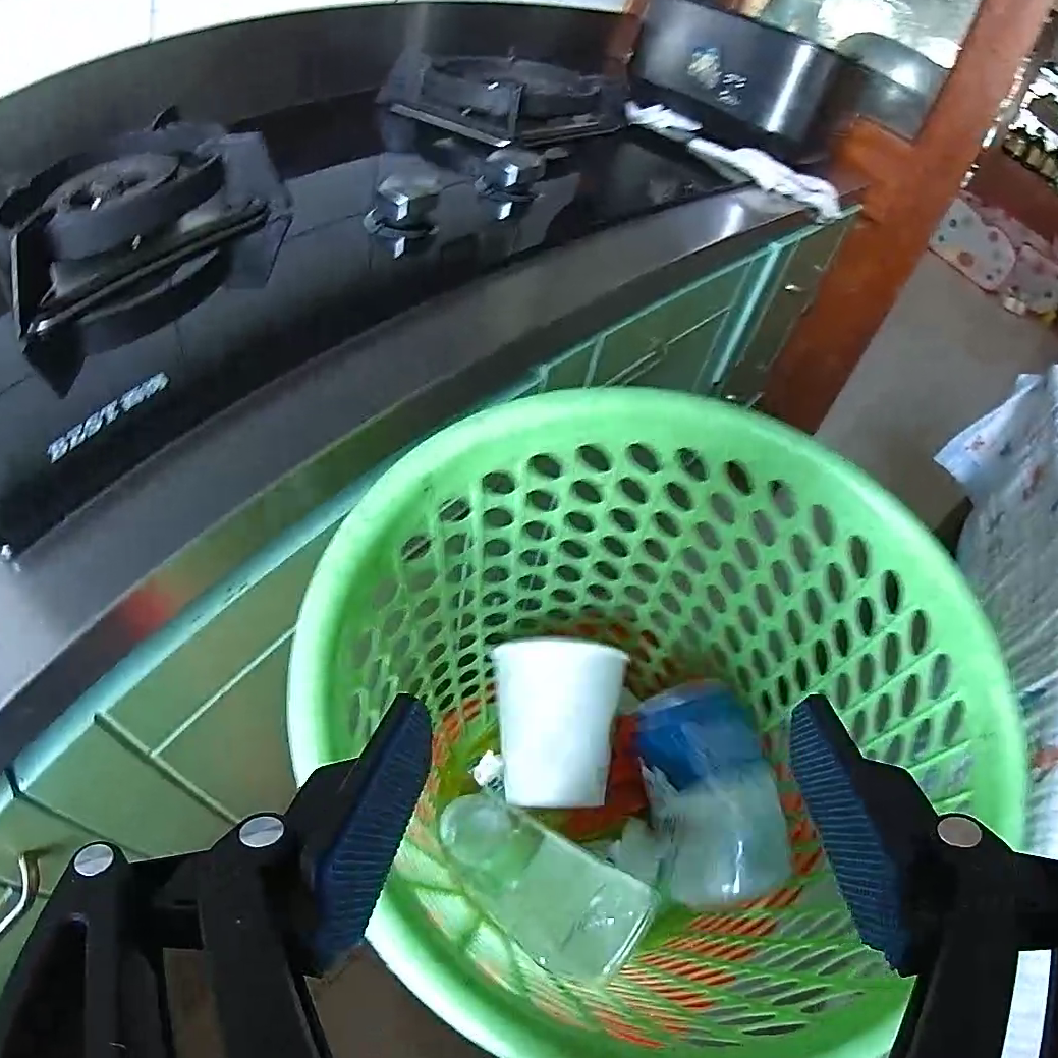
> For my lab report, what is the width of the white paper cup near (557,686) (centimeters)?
approximately 5.7 cm
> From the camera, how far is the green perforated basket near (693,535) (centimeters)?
approximately 32.0 cm
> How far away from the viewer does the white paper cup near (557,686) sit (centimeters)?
approximately 30.4 cm
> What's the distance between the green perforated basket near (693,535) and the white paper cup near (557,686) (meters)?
approximately 0.103 m
